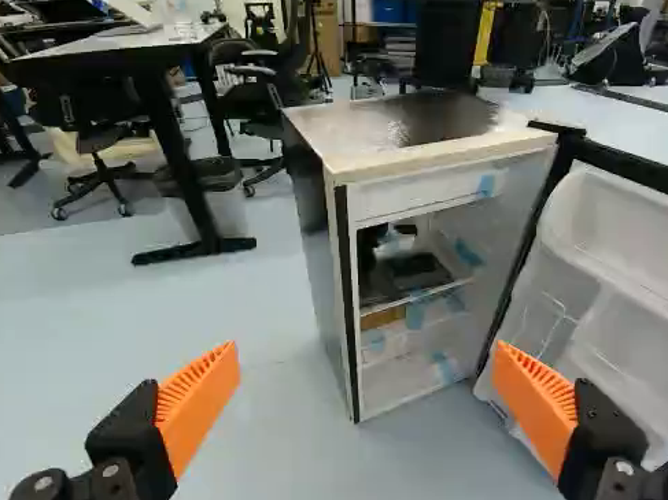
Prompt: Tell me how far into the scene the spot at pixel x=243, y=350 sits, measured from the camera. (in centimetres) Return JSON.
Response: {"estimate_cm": 120.9}

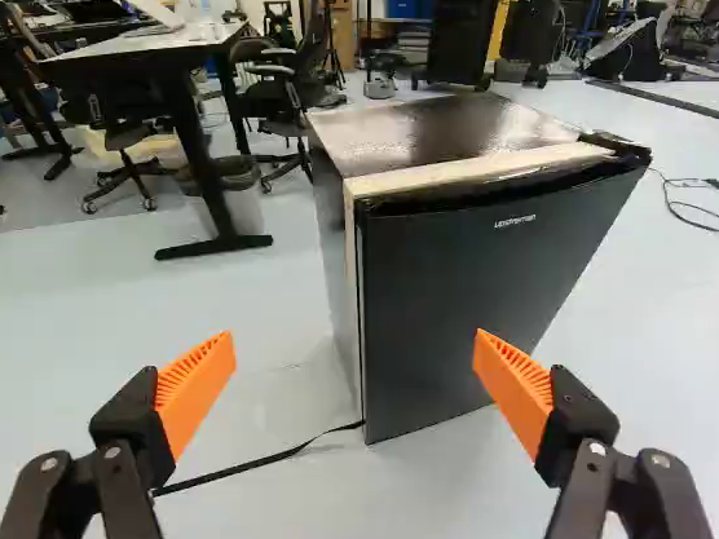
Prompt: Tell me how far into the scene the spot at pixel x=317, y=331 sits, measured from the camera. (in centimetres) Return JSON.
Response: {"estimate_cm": 119.6}

